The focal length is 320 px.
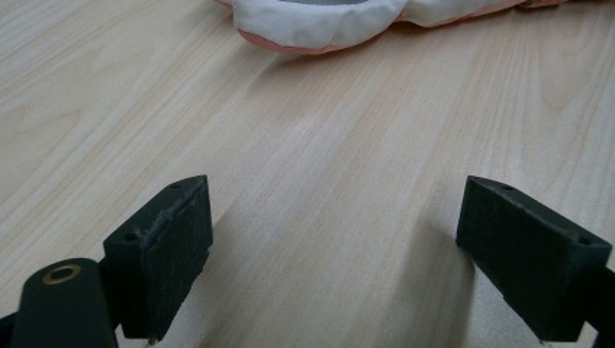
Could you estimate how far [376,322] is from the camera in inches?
3.70

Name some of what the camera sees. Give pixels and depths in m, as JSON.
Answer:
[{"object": "palm-up glove", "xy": [319, 22], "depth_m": 0.117}]

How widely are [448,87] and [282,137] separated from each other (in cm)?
7.6

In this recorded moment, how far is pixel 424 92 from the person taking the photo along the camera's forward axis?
0.135 meters

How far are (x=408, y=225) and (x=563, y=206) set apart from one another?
0.185ft

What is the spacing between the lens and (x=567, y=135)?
12.5 cm

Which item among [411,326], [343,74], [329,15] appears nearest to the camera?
[411,326]

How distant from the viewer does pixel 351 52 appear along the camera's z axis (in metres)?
0.145

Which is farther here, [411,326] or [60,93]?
[60,93]

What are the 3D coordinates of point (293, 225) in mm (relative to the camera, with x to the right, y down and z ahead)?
(-5, 17, 108)

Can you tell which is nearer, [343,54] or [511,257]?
[511,257]

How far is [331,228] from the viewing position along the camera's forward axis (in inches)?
4.23

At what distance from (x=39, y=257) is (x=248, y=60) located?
10.8 cm

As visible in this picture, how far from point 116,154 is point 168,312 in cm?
7.8

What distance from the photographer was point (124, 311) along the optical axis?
6.1 cm

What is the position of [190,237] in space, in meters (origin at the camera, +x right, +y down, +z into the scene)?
(-0.028, 0.015, 0.076)

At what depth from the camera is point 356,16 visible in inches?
4.80

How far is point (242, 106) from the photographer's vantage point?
13.1 cm
